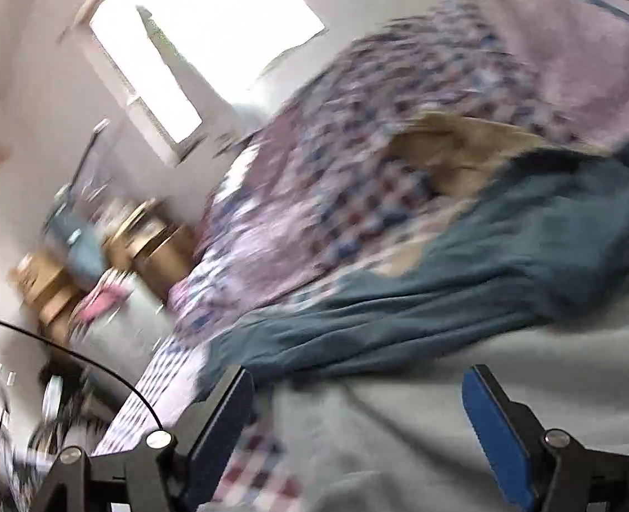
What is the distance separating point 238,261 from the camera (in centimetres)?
77.4

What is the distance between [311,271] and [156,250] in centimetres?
111.4

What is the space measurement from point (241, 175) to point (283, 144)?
8.10 inches

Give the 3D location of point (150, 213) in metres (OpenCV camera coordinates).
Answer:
(-0.827, -0.217, 1.558)

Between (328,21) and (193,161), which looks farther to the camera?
(193,161)

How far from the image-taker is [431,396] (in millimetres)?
221

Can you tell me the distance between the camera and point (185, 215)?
169.0 cm

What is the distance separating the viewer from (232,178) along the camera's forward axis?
107.3 centimetres

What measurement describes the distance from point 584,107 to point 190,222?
5.600ft

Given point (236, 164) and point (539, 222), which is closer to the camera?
point (539, 222)

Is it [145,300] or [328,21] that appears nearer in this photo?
[328,21]

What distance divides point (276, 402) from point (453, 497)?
214mm

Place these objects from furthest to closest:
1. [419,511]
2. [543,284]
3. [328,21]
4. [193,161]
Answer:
[193,161]
[328,21]
[543,284]
[419,511]

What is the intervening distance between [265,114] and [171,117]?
0.559m

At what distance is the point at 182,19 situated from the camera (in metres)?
1.181

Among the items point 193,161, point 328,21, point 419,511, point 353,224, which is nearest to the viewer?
point 419,511

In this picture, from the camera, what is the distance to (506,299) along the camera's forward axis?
0.221 metres

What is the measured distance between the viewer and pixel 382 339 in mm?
290

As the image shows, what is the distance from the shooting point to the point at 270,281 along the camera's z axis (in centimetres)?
69.7

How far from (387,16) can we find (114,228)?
160.3cm

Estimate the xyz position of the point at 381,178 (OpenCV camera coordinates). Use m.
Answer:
(0.117, -0.140, 0.592)

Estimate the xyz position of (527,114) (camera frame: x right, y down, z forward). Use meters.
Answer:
(0.343, -0.243, 0.449)

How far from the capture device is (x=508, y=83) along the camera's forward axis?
488mm
